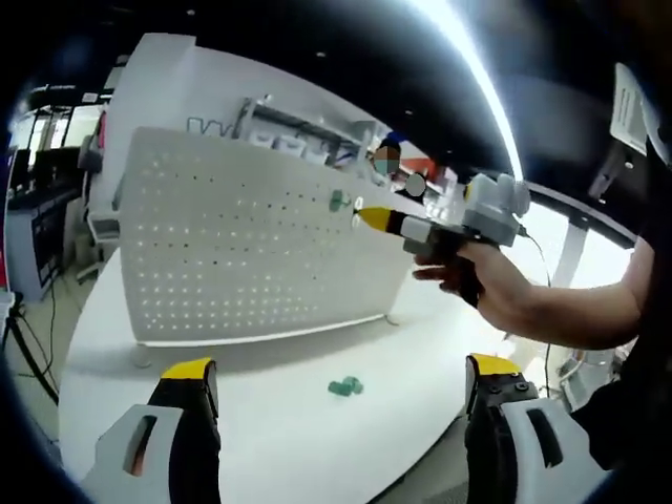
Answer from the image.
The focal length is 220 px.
From the camera, how far is the white table near column 282, row 419? (in m) Reply in plain English.
It's roughly 0.272 m from the lens.
For this image, determine the depth of the spot at column 439, row 107. (in m) Reply in plain English.
2.469 m, roughly.
Which is the far one, the spot at column 416, row 290 or the spot at column 275, row 78? Reply in plain English.
The spot at column 275, row 78 is further away.
Distance from camera to the spot at column 314, row 440: does it exceed 0.4 m? Answer yes or no.
No.
From the camera, how far is the spot at column 182, row 132? (in m) Reply in plain English.
Estimated at 0.212 m.
